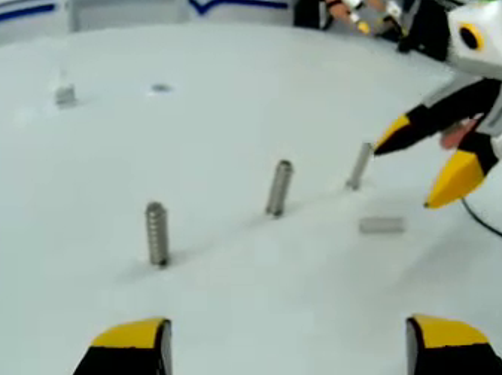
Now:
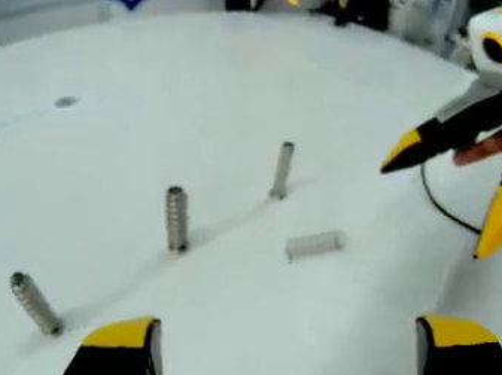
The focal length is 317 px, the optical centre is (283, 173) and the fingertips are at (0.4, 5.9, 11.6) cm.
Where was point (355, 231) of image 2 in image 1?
[413, 222]
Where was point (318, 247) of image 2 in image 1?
[385, 229]
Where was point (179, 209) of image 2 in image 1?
[284, 178]
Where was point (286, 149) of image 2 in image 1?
[366, 148]
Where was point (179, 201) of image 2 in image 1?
[286, 172]
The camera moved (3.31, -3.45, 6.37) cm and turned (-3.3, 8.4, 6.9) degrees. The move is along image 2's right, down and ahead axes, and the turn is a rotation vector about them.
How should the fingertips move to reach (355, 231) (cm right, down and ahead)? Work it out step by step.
Same point in image 1: (413, 222)
Lens distortion: small
Without the rotation = (413, 222) rotated by (3.3, -8.4, -6.9) degrees = (364, 189)
Disparity in y = 189 − 231 = -42 px
Pixels from centre = 189 − 173 = 16 px
Depth = (focal length × move down − pixels from centre × move ahead) ÷ disparity = (317 × (-3.45) − 16 × 6.37) ÷ (-42) = (-1093.65 − 101.92) ÷ (-42) = -1195.57 ÷ (-42) = 28.5 cm
Right of the camera ≈ 6.6 cm
Down from the camera ≈ 5.3 cm
Offset = (right, down, depth) − fingertips = (6.6, 5.3, 28.5) − (0.4, 5.9, 11.6) = (6.2, -0.6, 16.9) cm
Between the fingers? no
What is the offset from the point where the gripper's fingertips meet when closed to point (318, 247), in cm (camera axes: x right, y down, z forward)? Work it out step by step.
Same point in image 1: (385, 229)
Lens distortion: small
Without the rotation = (385, 229) rotated by (3.3, -8.4, -6.9) degrees = (340, 199)
Disparity in y = 199 − 247 = -48 px
Pixels from centre = 199 − 173 = 26 px
Depth = (focal length × move down − pixels from centre × move ahead) ÷ disparity = (317 × (-3.45) − 26 × 6.37) ÷ (-48) = (-1093.65 − 165.62) ÷ (-48) = -1259.27 ÷ (-48) = 26.2 cm
Right of the camera ≈ 2.9 cm
Down from the camera ≈ 6.3 cm
Offset = (right, down, depth) − fingertips = (2.9, 6.3, 26.2) − (0.4, 5.9, 11.6) = (2.5, 0.4, 14.6) cm
Between the fingers? no
